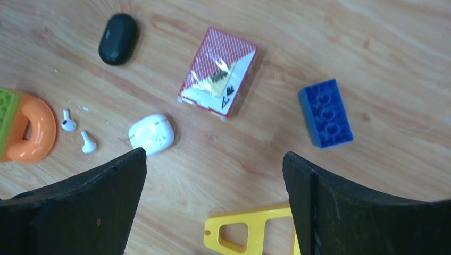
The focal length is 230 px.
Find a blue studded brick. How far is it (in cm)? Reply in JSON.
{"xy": [326, 112], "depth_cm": 22.7}
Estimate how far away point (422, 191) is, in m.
0.25
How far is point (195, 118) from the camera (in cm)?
28.8
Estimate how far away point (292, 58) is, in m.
0.27
